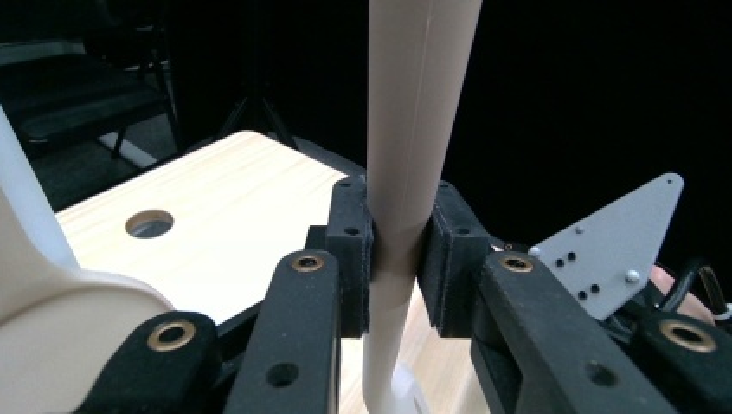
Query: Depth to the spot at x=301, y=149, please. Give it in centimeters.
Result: The estimated depth of the spot at x=301, y=149 from the camera is 157 cm.
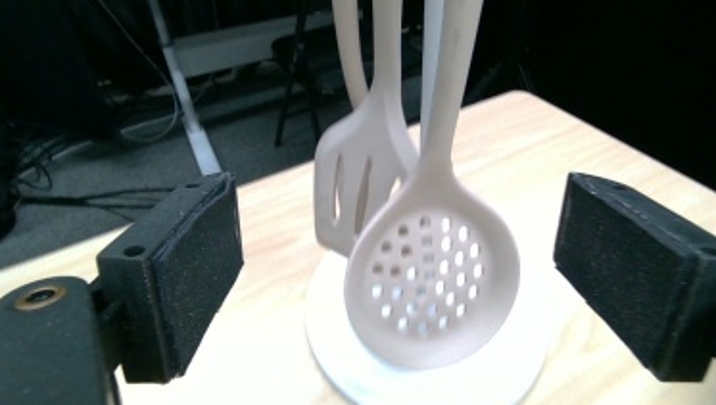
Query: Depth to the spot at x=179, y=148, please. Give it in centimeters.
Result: The estimated depth of the spot at x=179, y=148 from the camera is 169 cm.
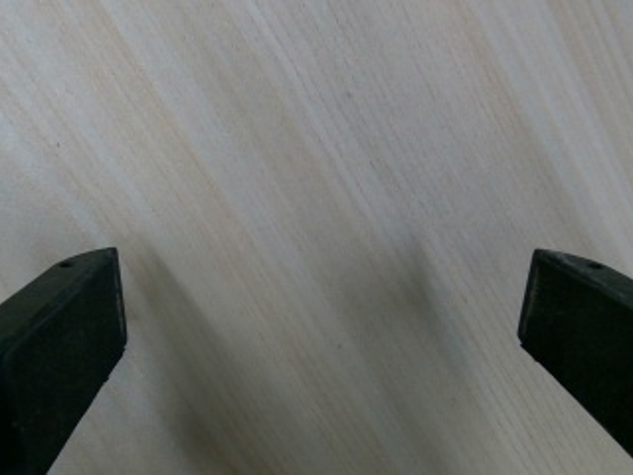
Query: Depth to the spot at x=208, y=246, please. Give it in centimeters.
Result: The estimated depth of the spot at x=208, y=246 from the camera is 10 cm.
